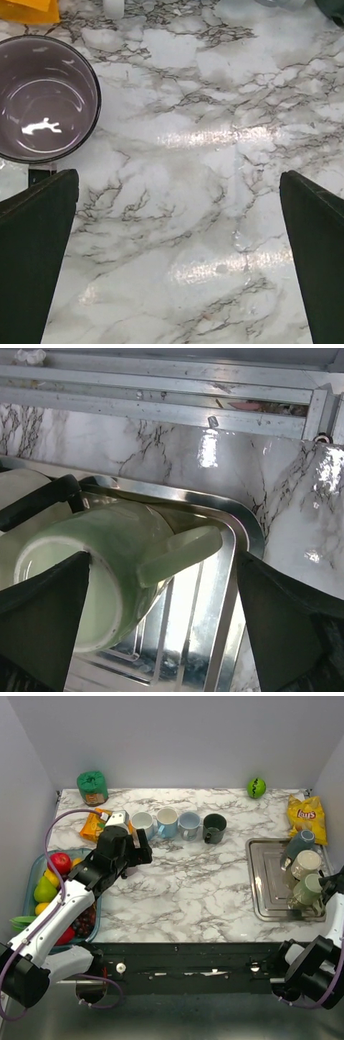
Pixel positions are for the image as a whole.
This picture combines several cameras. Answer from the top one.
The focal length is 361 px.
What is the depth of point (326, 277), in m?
0.100
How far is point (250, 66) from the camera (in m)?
0.393
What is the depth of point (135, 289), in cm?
33.1
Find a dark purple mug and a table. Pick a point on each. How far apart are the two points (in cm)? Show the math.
Dark purple mug: pixel (30, 97), depth ≈ 32.1 cm
Table: pixel (218, 139), depth ≈ 37.2 cm
Difference across the image ≈ 17.6 cm
Depth difference = 37.2 − 32.1 = 5.1 cm
Straight-line distance = √(difference across the image² + depth difference²) = √(17.6² + 5.1²) = 18.3 cm
